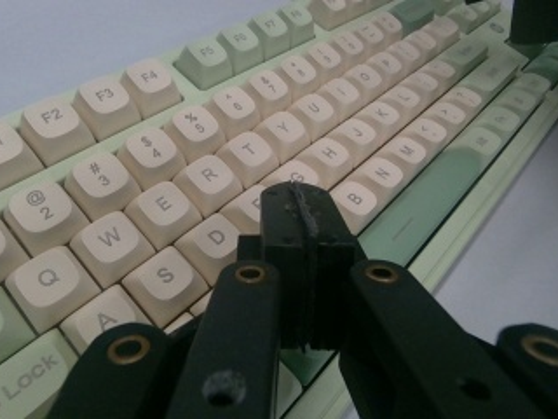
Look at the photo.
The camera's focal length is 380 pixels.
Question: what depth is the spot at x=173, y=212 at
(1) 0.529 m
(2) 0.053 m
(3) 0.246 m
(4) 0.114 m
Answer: (4)

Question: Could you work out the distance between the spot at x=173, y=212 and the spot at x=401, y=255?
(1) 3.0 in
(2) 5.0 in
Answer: (1)

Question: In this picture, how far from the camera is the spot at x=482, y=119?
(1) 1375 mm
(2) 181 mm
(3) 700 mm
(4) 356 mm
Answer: (2)

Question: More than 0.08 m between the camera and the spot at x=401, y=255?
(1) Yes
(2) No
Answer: (1)

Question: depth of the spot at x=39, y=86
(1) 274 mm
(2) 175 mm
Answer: (2)

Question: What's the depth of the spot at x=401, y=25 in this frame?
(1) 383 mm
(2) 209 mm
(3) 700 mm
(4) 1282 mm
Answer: (2)

